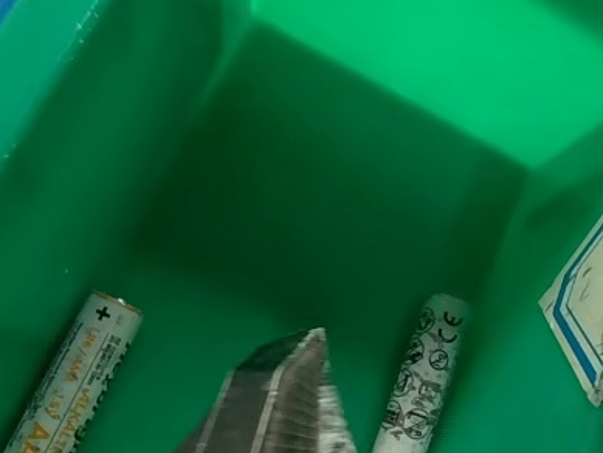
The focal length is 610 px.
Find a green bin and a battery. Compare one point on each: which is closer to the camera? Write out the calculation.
Green bin: pixel (258, 129), depth ≈ 19.3 cm
Battery: pixel (44, 442), depth ≈ 14.7 cm
Comparison: 14.7 < 19.3
Closer: battery
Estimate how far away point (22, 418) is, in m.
0.149
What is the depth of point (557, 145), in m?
0.194
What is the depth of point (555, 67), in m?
0.163
